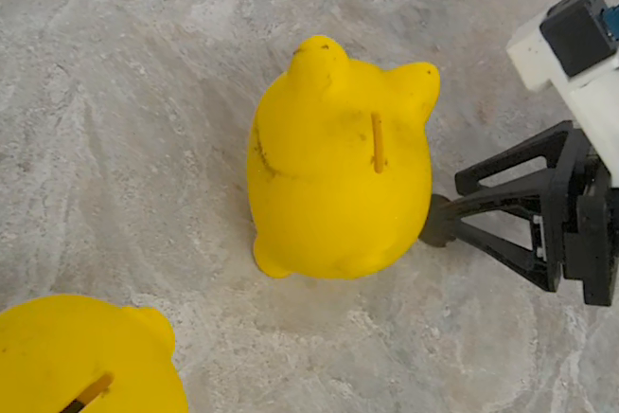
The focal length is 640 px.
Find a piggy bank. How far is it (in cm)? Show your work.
Pixel: (341, 163)
Edge pixels: (247, 152), (430, 167)
Size in pixels = √((430 − 247)² + (167 − 152)²) = 184 px
True size ≈ 9.3 cm
Distance = focal length × true size ÷ size in pixels = 640 × 9.3 ÷ 184 = 32.3 cm
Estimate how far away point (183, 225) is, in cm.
36.0
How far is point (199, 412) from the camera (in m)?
0.322
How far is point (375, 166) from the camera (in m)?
0.301
